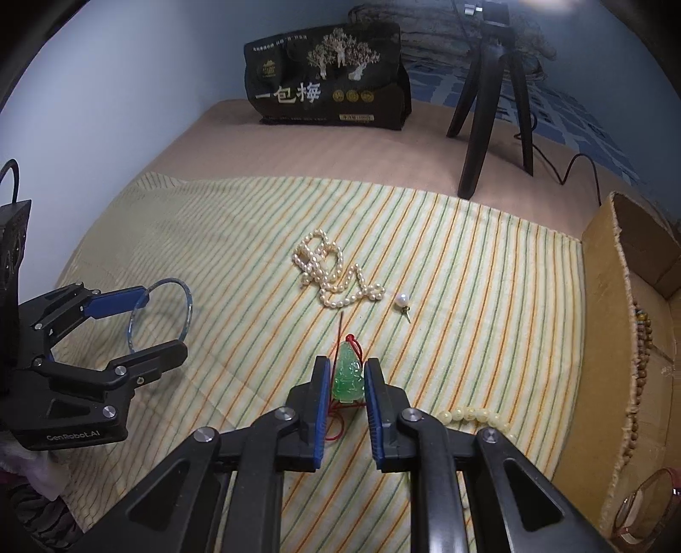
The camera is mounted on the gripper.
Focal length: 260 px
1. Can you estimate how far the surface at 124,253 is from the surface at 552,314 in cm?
Approximately 41.6 centimeters
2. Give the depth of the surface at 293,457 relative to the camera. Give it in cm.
Approximately 6.3 centimeters
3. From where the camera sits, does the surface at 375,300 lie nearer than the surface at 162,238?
Yes
